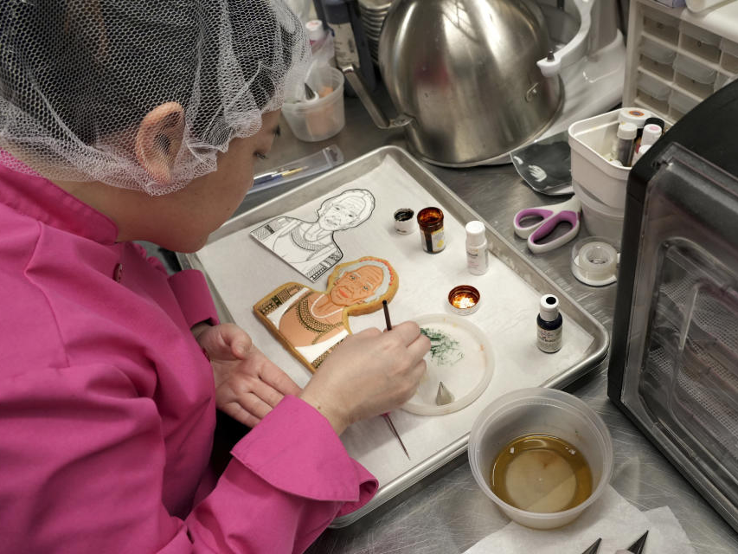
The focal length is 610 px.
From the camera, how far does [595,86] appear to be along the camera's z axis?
124 centimetres

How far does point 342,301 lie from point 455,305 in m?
0.19

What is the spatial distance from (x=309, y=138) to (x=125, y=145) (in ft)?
3.01

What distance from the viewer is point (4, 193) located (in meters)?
0.58

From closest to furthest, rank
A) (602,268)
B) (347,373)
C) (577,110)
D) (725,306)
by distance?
1. (725,306)
2. (347,373)
3. (602,268)
4. (577,110)

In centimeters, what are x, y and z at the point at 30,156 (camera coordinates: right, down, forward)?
(-30, -11, 55)

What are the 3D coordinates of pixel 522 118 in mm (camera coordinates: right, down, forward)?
(296, -306, 1173)

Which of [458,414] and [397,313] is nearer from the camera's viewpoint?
[458,414]

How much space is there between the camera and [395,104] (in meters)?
1.25

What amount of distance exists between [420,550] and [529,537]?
0.13 meters

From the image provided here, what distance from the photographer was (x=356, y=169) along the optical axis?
4.13 ft

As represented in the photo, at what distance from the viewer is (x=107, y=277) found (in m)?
0.64

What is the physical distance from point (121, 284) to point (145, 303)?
5 centimetres

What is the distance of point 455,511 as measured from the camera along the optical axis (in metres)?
0.75

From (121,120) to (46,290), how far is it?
0.17m

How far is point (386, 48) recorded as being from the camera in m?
1.18

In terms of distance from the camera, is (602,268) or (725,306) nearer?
(725,306)

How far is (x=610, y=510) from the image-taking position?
2.33 feet

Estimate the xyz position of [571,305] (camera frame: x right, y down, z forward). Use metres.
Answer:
(0.30, 0.04, 0.91)

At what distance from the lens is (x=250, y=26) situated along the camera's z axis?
0.59 metres

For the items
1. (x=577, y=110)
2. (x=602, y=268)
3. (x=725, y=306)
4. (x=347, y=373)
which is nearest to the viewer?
(x=725, y=306)

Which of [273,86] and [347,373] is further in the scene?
[347,373]

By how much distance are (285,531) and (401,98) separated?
86 cm
